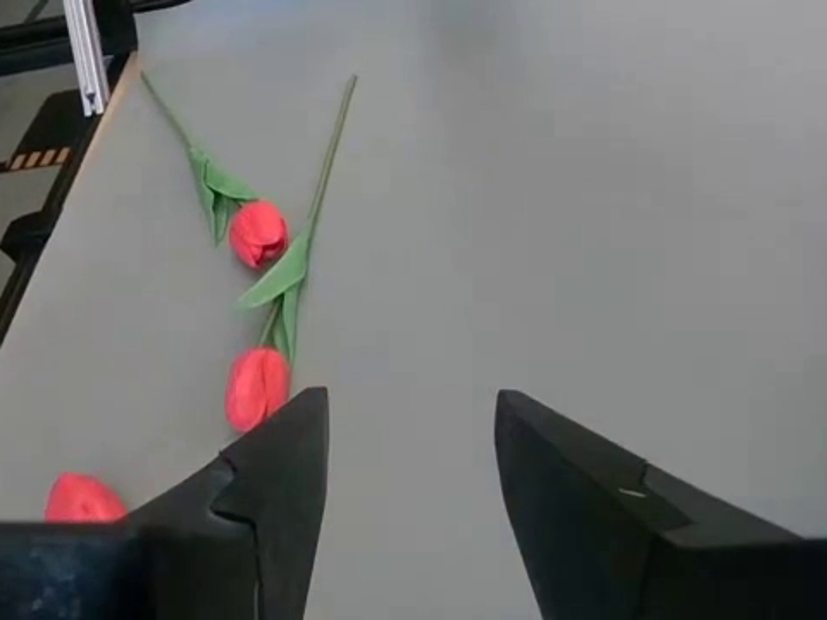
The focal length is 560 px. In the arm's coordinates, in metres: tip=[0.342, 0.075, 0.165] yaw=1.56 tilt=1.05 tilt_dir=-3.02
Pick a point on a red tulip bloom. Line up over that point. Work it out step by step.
Red tulip bloom: at (83, 502)
Spot straight below the gripper: (478, 591)
Error right in the image ~ -0.177 m
Error up in the image ~ 0.038 m
Image right, in the arm's axes = (cos(yaw), sin(yaw)) = (cos(1.56), sin(1.56)) = (0.011, 1.000)
Image up, in the arm's axes = (-sin(yaw), cos(yaw)) = (-1.000, 0.011)
Move = error right * image right + error up * image up = -0.177 * (0.011, 1.000) + 0.038 * (-1.000, 0.011) = (-0.040, -0.177) m
Goal = tip + move = (0.342, 0.075) + (-0.040, -0.177) = (0.302, -0.102) m
Distance to move = sqrt((-0.040)**2 + (-0.177)**2) = 0.181 m
Lined up to begin with (within 0.02 m)? 0.181 >= 0.02, so no
